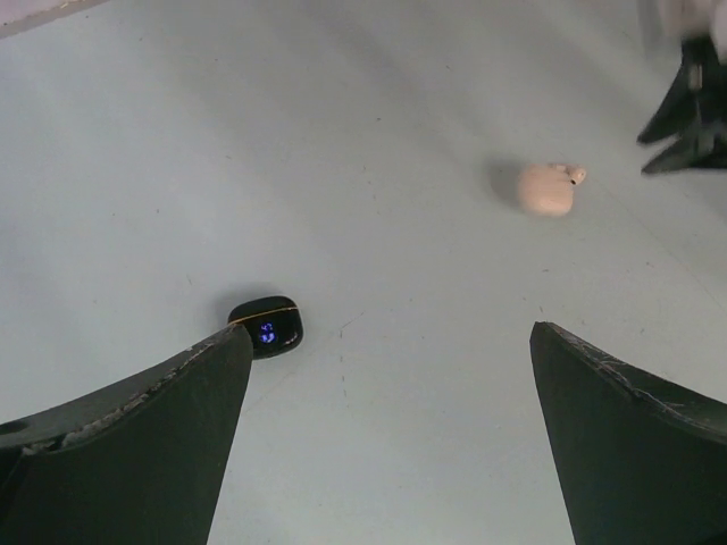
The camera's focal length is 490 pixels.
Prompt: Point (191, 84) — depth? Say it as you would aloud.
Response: Forty-six centimetres

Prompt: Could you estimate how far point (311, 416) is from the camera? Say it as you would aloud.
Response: Thirty-seven centimetres

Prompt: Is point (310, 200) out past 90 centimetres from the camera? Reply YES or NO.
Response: NO

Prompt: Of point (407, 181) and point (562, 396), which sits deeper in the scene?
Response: Point (407, 181)

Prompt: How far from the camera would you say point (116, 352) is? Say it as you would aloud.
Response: Thirty-seven centimetres

